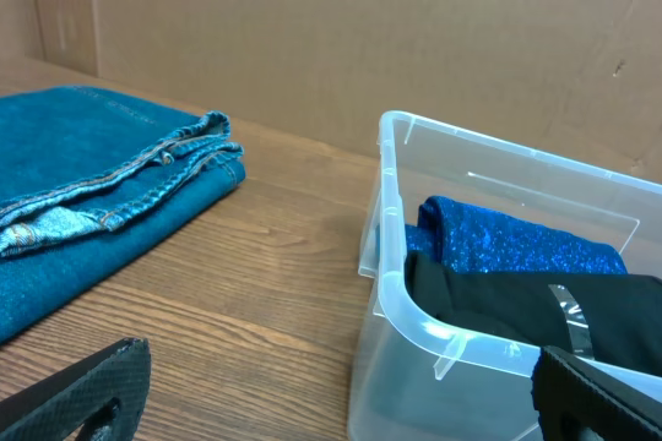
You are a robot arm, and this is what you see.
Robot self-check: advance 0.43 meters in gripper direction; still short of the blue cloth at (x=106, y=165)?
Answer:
No
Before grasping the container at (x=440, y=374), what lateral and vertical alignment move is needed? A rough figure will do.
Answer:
Right: 0.04 meters and down: 0.06 meters
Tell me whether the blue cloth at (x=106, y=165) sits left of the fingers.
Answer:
Yes
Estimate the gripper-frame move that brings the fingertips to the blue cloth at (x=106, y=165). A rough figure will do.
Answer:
Left: 0.21 meters, down: 0.04 meters and forward: 0.26 meters
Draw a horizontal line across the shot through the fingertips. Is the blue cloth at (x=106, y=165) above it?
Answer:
Yes
